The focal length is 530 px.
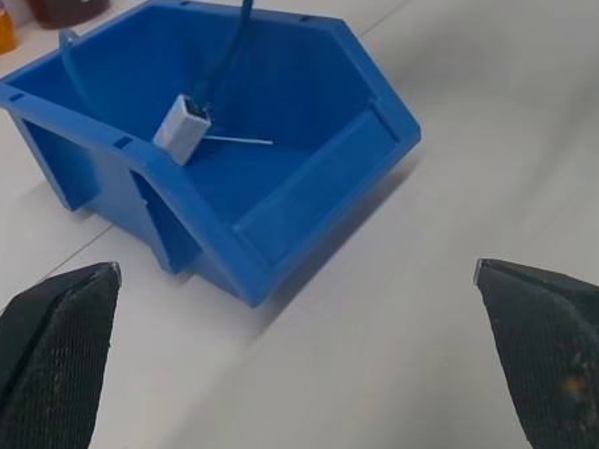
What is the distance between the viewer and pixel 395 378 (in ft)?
0.619

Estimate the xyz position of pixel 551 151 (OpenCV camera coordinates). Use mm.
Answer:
(127, -37, 273)

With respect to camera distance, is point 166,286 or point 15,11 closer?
point 166,286

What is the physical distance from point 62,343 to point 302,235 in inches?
5.57

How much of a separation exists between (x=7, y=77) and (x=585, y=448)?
0.291 m

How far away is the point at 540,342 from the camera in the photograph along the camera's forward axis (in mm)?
84

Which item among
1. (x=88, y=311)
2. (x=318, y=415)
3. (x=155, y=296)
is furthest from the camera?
(x=155, y=296)

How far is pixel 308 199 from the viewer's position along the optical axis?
0.214 m

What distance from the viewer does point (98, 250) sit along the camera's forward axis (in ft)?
0.871

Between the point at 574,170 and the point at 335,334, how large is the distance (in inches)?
5.76

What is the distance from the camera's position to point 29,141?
25.0cm

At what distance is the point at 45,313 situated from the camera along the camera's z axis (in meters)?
0.072

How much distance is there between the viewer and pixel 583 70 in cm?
32.5

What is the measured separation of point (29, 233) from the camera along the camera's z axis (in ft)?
0.940

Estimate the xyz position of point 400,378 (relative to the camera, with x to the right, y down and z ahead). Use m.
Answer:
(0.036, 0.055, 0.188)

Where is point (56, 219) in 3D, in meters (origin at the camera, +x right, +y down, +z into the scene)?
(-0.140, -0.003, 0.291)

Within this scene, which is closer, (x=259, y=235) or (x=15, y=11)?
(x=259, y=235)

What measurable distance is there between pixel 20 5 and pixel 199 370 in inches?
21.64

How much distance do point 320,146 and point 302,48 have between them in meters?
0.052

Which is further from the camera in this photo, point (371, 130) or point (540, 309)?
point (371, 130)

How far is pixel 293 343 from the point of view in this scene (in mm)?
209

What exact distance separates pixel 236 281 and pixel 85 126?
90mm

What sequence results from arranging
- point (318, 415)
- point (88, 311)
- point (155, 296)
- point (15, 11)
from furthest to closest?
point (15, 11) → point (155, 296) → point (318, 415) → point (88, 311)
